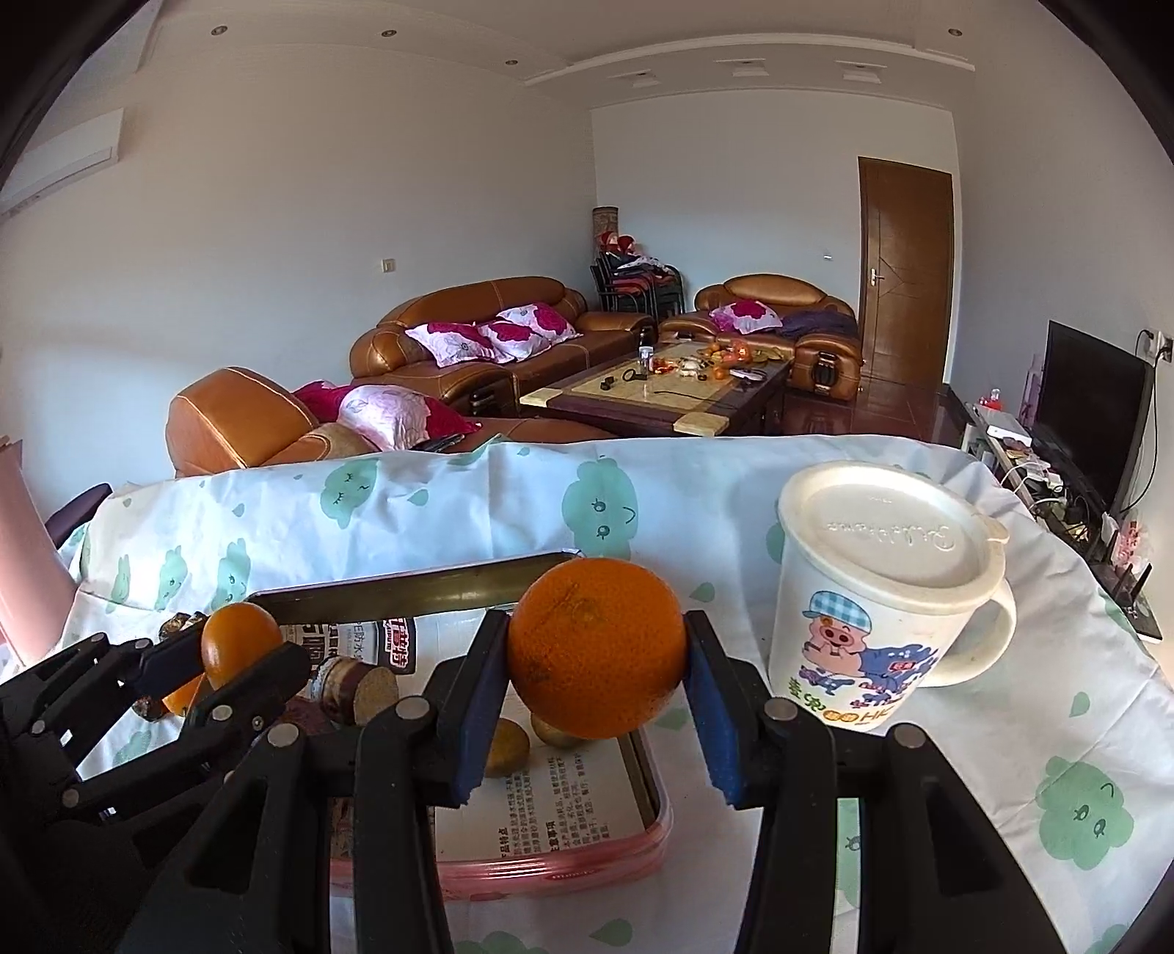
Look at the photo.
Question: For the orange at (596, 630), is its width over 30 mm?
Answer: yes

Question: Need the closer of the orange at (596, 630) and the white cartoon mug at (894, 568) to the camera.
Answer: In the comparison between the orange at (596, 630) and the white cartoon mug at (894, 568), the closer to the camera is the orange.

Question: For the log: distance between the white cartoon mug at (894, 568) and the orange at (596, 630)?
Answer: Straight-line distance, the white cartoon mug at (894, 568) to the orange at (596, 630): 108 mm.

